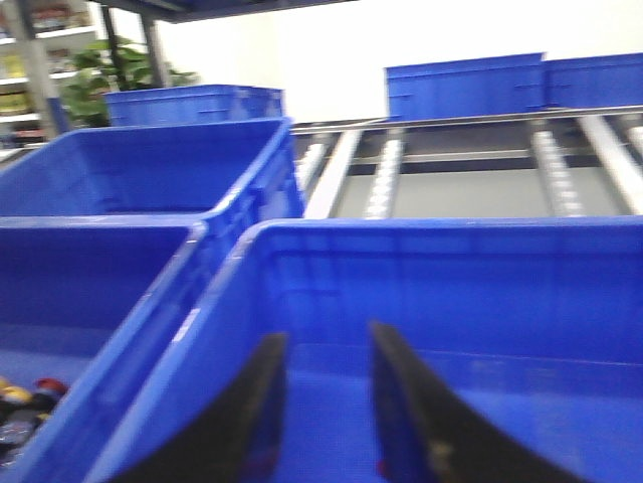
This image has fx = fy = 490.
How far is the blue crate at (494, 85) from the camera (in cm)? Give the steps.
Physical size ≈ 41.7 cm
Edges: (389, 94), (543, 81)
Apparent size = sqrt((543 - 389)^2 + (94 - 81)^2) = 155 px
Distance from the camera = focal length * physical size / apparent size = 490 * 41.7 / 155 = 131.8 cm
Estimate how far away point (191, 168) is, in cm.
87.0
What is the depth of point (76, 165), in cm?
89.6
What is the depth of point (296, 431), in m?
0.073
